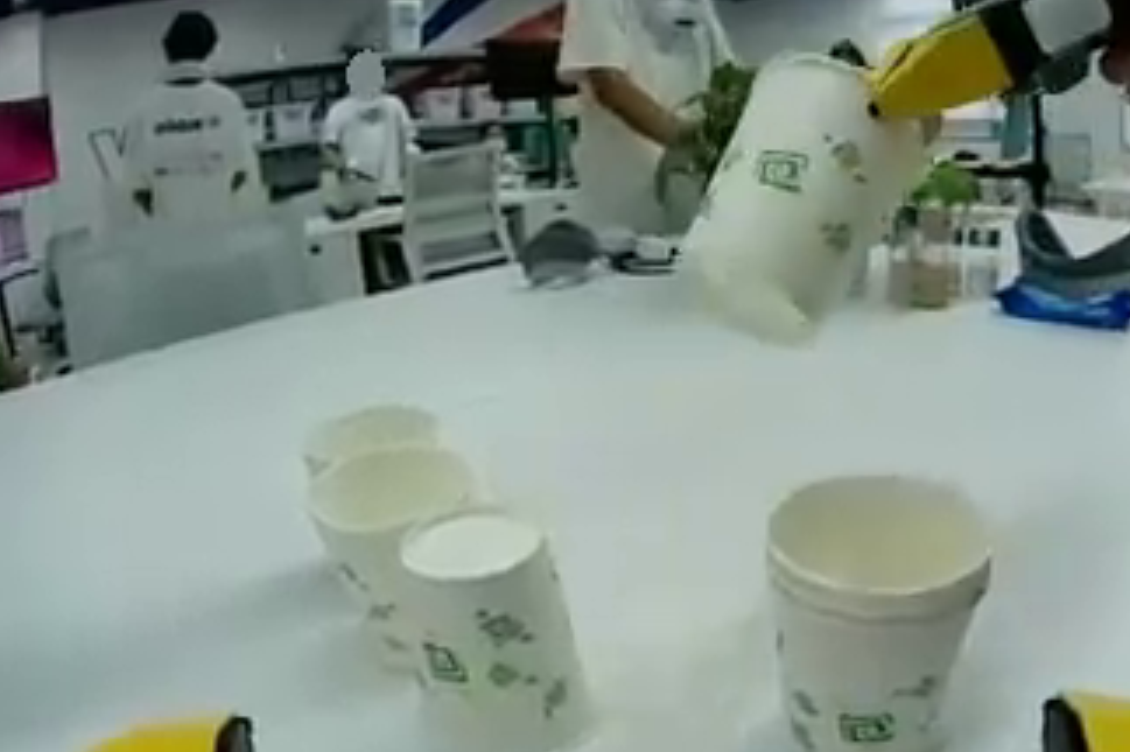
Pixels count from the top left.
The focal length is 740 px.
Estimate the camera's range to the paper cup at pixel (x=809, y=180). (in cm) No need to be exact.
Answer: 22 centimeters.
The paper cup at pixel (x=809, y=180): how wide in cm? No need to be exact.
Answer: 6 centimeters.
